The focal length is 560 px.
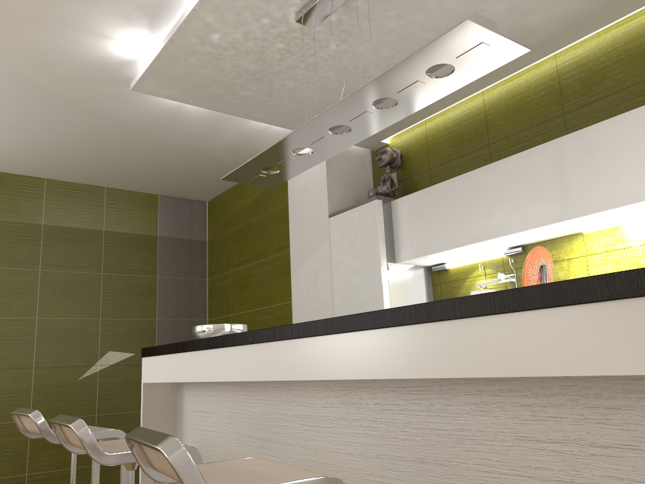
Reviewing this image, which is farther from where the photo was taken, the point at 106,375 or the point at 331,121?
the point at 106,375

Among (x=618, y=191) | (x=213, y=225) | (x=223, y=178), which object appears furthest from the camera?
(x=213, y=225)

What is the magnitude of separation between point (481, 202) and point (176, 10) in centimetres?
193

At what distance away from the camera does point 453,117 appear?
3.88 meters

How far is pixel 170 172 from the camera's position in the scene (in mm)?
5037

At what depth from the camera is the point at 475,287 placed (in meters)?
3.59

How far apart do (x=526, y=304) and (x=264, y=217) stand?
3847 millimetres

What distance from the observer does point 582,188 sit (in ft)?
8.93

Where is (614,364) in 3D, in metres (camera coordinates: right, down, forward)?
(0.56, 0.24, 1.07)

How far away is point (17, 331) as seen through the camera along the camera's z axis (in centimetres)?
466

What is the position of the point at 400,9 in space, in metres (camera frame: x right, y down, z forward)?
(0.38, -1.14, 2.73)

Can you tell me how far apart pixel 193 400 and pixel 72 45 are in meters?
2.06

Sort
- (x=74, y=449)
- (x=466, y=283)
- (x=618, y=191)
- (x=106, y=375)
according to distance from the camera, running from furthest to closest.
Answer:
(x=106, y=375), (x=466, y=283), (x=618, y=191), (x=74, y=449)

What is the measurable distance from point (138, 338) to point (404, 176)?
2.91 metres

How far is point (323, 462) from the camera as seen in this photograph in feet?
6.90

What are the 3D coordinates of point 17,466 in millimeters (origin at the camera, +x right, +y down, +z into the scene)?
(-2441, 1791, 4469)

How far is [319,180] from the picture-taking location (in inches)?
170

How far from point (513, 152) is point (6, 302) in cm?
414

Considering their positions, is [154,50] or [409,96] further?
[154,50]

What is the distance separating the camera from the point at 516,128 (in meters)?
3.46

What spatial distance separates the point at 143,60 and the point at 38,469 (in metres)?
3.44

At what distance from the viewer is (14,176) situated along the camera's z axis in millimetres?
4888

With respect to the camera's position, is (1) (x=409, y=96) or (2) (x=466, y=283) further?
(2) (x=466, y=283)
